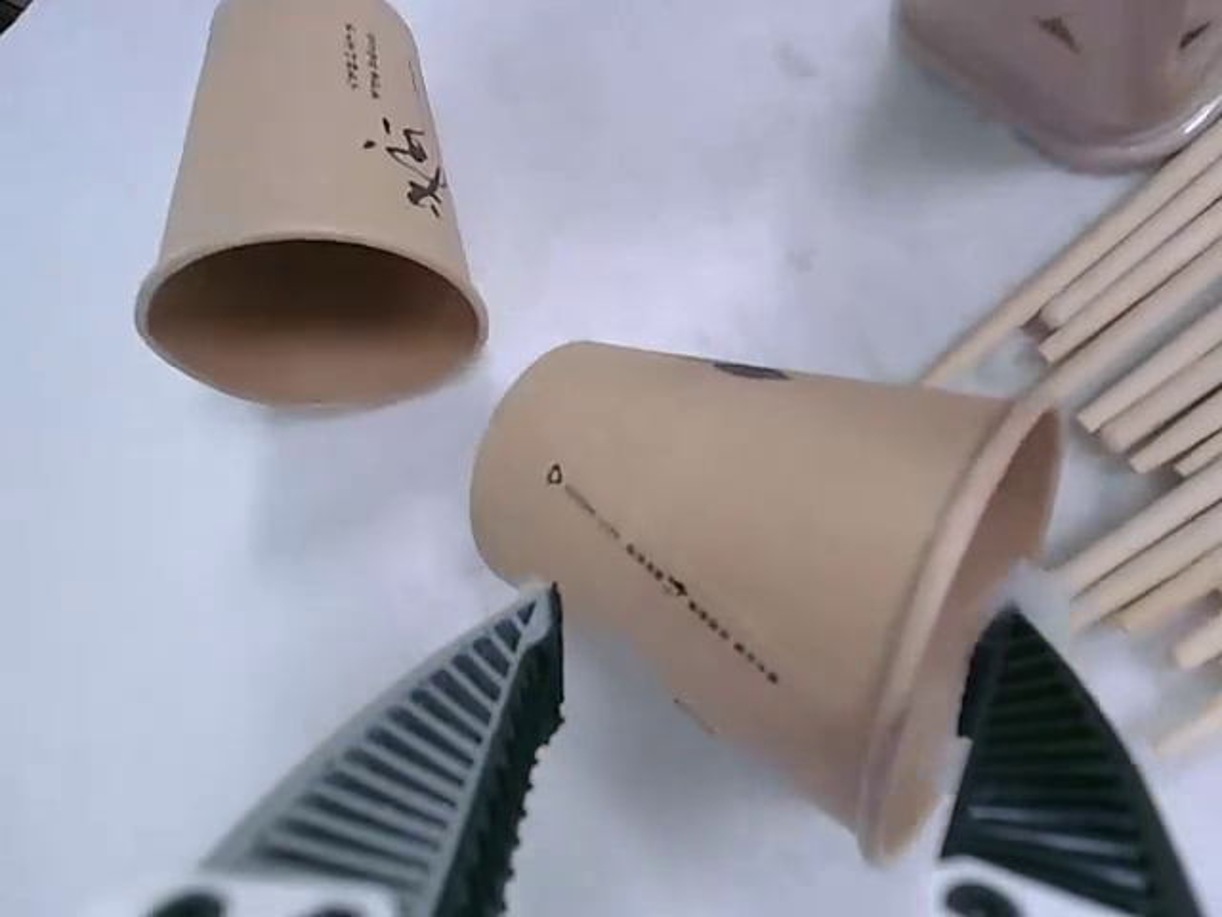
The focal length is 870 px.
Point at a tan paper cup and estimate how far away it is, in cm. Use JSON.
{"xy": [308, 281], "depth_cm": 21.4}
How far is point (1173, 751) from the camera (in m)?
0.16
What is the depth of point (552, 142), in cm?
21.4
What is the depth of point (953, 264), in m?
0.18
